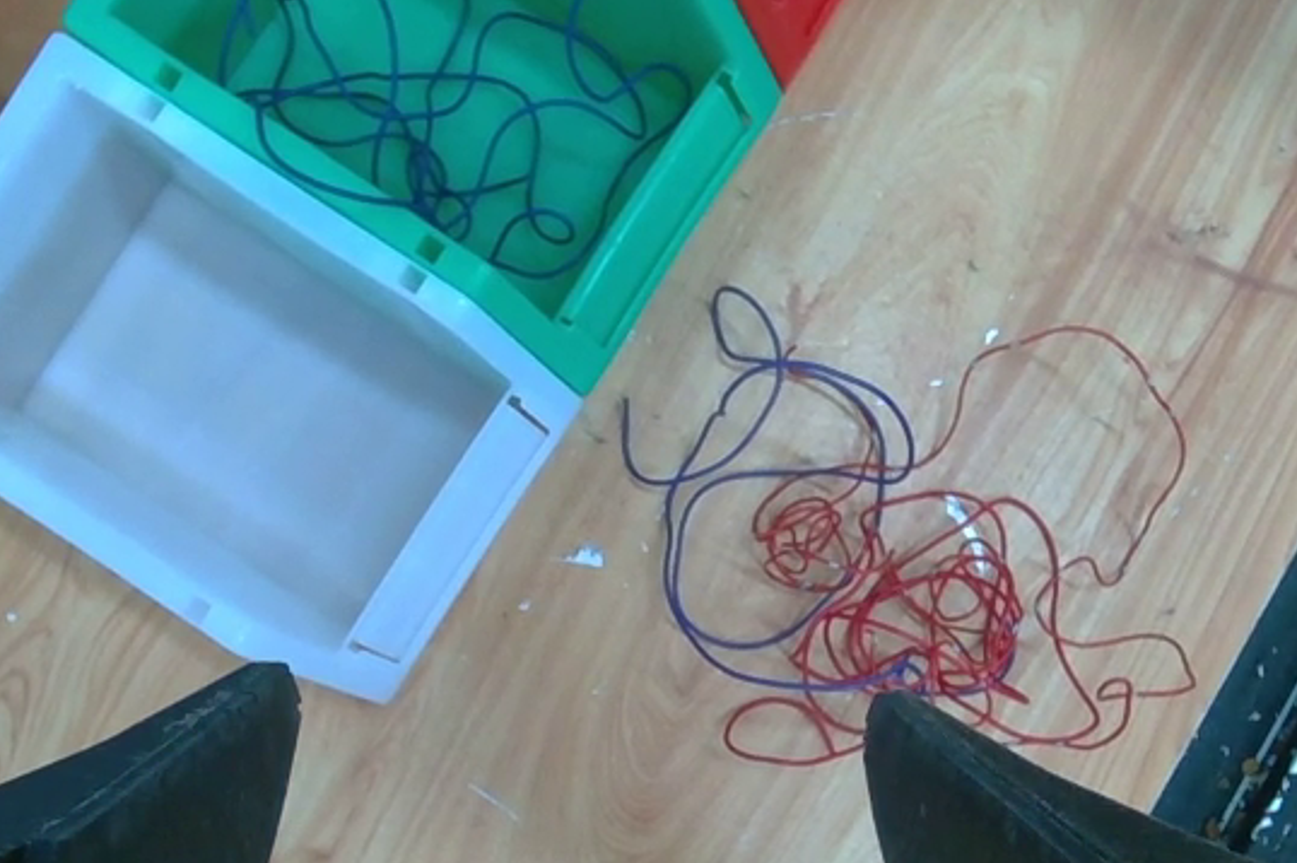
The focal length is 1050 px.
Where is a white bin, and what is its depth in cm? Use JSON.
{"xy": [254, 413], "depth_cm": 36.9}
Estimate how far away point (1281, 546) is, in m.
0.378
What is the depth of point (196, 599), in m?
0.282
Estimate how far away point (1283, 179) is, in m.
0.377
